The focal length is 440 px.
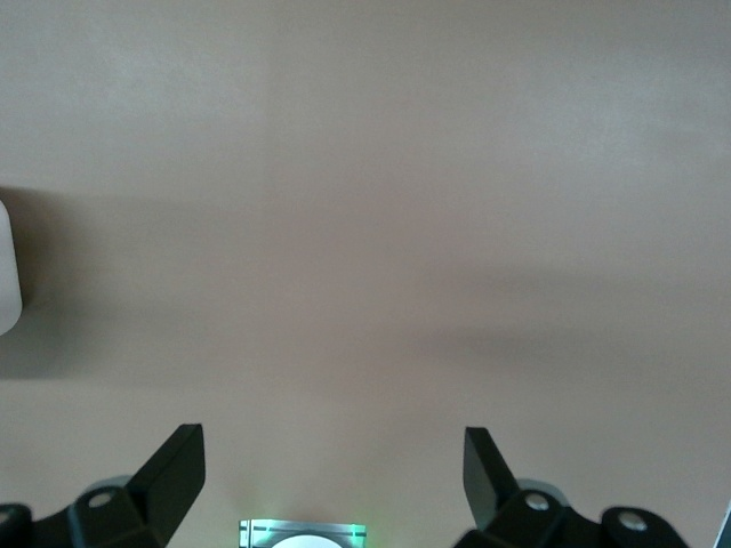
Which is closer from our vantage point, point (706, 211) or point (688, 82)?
point (688, 82)

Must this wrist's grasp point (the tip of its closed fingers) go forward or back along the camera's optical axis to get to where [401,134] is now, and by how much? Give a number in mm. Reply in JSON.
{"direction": "forward", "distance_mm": 365}

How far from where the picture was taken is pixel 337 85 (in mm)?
512

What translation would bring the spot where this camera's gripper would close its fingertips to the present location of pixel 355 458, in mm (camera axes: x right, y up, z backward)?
(-8, -210, -488)

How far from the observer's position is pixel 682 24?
506 millimetres

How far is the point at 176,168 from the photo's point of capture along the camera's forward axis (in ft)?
1.746

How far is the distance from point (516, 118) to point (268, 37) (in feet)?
0.995

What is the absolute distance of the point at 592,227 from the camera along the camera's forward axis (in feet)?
1.861

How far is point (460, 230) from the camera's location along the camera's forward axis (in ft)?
1.847

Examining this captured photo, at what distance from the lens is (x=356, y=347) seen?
0.603m

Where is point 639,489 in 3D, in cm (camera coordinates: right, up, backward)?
(42.1, -33.2, -68.0)

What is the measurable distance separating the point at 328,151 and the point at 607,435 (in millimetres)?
573

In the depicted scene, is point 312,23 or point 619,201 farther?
point 619,201

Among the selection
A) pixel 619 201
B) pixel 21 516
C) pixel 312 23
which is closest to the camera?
pixel 21 516

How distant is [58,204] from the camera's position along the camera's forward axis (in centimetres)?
54.1

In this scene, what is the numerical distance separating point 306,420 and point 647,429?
1.654ft

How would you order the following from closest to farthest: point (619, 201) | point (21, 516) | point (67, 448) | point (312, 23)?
point (21, 516) < point (312, 23) < point (619, 201) < point (67, 448)

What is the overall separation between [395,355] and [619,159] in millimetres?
380

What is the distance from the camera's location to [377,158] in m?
0.536

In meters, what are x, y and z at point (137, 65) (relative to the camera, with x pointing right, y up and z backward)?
(-0.264, 0.240, -0.500)

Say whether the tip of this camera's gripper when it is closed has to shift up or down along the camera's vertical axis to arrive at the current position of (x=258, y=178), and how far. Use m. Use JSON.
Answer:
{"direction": "up", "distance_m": 0.178}

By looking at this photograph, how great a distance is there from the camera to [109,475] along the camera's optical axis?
2.123 ft

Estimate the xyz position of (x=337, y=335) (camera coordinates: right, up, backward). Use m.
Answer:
(-0.042, -0.080, -0.597)

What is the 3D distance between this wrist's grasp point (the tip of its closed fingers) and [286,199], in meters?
0.422

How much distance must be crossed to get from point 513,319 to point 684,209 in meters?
0.258

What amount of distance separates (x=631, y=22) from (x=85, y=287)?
74.0 cm

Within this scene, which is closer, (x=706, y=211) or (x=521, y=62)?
(x=521, y=62)
